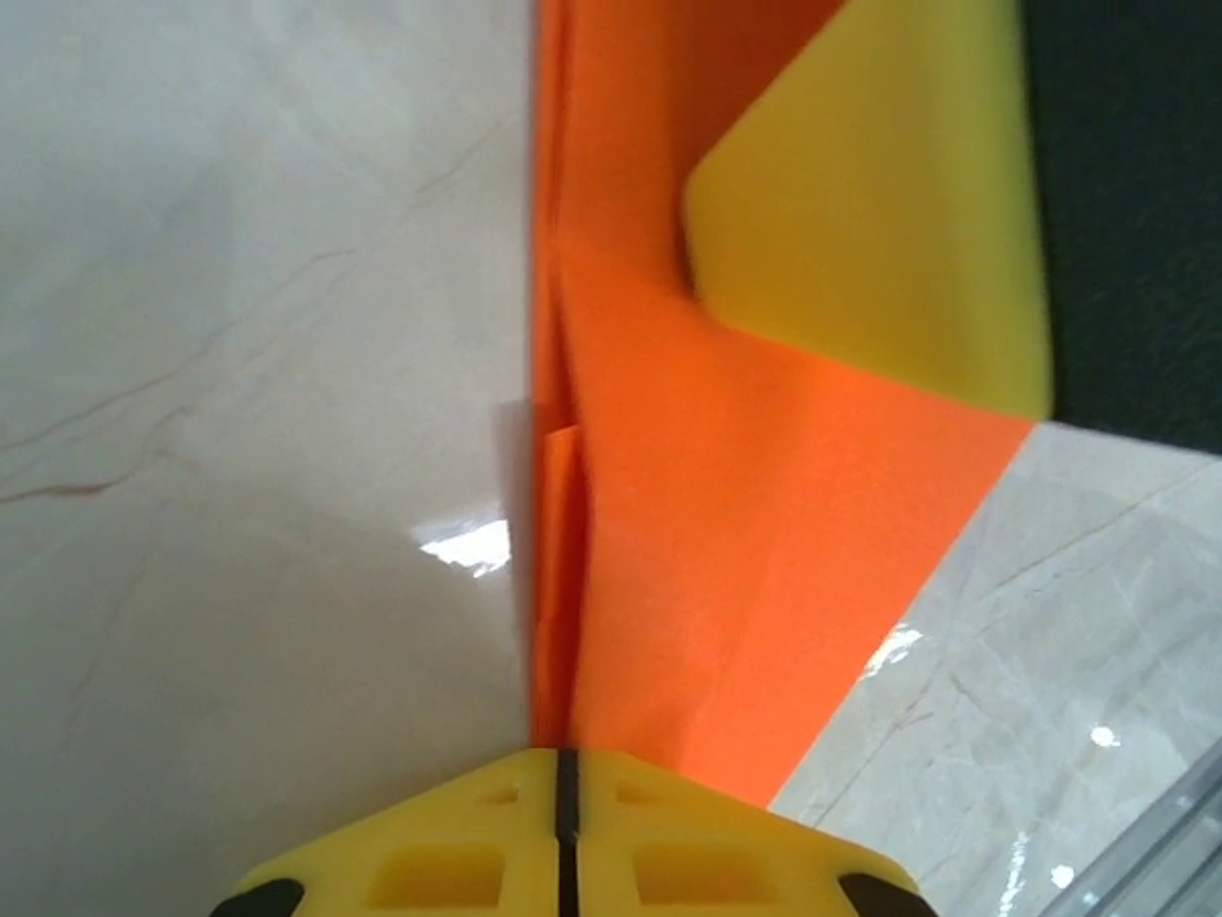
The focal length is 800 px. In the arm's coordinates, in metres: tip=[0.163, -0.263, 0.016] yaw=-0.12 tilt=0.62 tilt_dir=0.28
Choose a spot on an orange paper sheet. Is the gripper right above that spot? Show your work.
Orange paper sheet: at (749, 499)
Going straight down, the gripper lands at: (555, 783)
Offset right in the image ≈ 0.025 m
Offset up in the image ≈ 0.032 m
Image right, in the arm's axes = (cos(yaw), sin(yaw)) = (cos(-0.12), sin(-0.12)) = (0.993, -0.120)
Image up, in the arm's axes = (-sin(yaw), cos(yaw)) = (0.120, 0.993)
Move = offset right · image right + offset up · image up = 0.025 · (0.993, -0.120) + 0.032 · (0.120, 0.993) = (0.029, 0.029) m
Goal = tip + move = (0.163, -0.263) + (0.029, 0.029) = (0.192, -0.234) m
Distance to move = √(0.029² + 0.029²) = 0.041 m
Lined up (within 0.02 m)? 0.041 ≥ 0.02, so no
